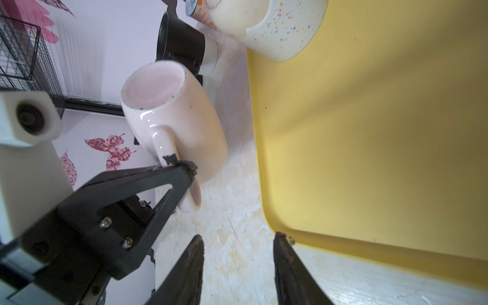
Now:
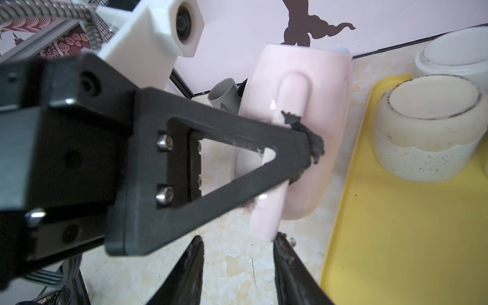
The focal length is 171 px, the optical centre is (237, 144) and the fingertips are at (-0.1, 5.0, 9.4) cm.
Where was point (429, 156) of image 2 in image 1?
[267, 24]
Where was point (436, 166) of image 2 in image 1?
[286, 26]
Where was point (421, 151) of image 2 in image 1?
[256, 26]
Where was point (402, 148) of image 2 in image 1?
[247, 37]
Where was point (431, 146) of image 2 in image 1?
[254, 16]
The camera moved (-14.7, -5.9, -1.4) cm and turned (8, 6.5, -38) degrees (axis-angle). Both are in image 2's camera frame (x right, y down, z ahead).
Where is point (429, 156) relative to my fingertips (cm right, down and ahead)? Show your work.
In image 1: (267, 24)
Lens distortion: small
With the camera's turn undone = (267, 24) rotated by (-8, -6.5, 38) degrees = (300, 91)
Shift in x = 300 - 429 = -129 px
Pixels from centre = 300 - 237 = 63 px
Depth = (focal length * move right - pixels from centre * move ahead) / shift = (171 * (-14.7) - 63 * (-1.4)) / (-129) = (-2513.7 - (-88.2)) / (-129) = -2425.5 / (-129) = 18.8 cm
Right of the camera ≈ 21.3 cm
Down from the camera ≈ 1.2 cm
Offset = (right, down, depth) - fingertips = (21.3, 1.2, 18.8) - (-0.1, 5.0, 9.4) = (21.4, -3.8, 9.4) cm
Between the fingers? no
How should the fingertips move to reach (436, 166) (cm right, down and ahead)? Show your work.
In image 1: (286, 26)
Lens distortion: small
With the camera's turn undone = (286, 26) rotated by (-8, -6.5, 38) degrees = (312, 103)
Shift in x = 312 - 436 = -124 px
Pixels from centre = 312 - 237 = 75 px
Depth = (focal length * move right - pixels from centre * move ahead) / shift = (171 * (-14.7) - 75 * (-1.4)) / (-124) = (-2513.7 - (-105)) / (-124) = -2408.7 / (-124) = 19.4 cm
Right of the camera ≈ 22.6 cm
Down from the camera ≈ 2.3 cm
Offset = (right, down, depth) - fingertips = (22.6, 2.3, 19.4) - (-0.1, 5.0, 9.4) = (22.7, -2.7, 10.0) cm
Between the fingers? no
